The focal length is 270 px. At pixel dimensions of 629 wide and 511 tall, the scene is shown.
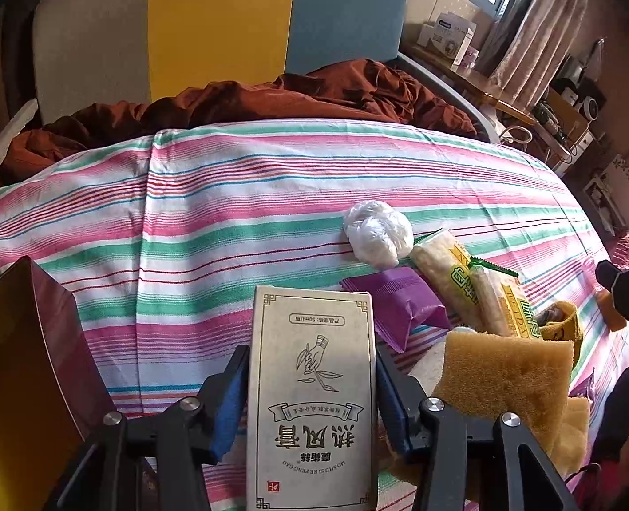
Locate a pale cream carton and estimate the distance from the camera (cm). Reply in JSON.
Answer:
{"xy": [312, 395], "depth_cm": 9.1}

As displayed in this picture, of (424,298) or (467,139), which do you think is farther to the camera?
(467,139)

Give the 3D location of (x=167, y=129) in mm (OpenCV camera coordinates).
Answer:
(-162, -144, 249)

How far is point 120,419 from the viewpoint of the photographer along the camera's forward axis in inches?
2.23

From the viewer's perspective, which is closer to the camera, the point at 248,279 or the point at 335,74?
the point at 248,279

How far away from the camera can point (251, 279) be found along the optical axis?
0.173 m

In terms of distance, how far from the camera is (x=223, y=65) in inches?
22.91

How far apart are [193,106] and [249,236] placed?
192 mm

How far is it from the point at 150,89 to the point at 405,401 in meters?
0.844

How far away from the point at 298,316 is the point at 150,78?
0.792 m

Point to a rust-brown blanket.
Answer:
(312, 97)

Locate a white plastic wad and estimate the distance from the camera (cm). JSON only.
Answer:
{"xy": [377, 233], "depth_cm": 16.8}

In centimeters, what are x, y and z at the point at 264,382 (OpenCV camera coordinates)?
(-1.8, 4.6, 9.1)

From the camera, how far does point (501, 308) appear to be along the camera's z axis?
15.2cm

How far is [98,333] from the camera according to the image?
12.9cm

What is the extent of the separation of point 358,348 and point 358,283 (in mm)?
66

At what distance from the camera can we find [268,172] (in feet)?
0.754

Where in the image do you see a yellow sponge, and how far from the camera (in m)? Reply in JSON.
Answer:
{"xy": [503, 377], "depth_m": 0.089}

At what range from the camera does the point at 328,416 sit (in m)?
0.088

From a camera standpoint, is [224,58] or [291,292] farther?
[224,58]

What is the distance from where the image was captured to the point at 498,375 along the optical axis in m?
0.091
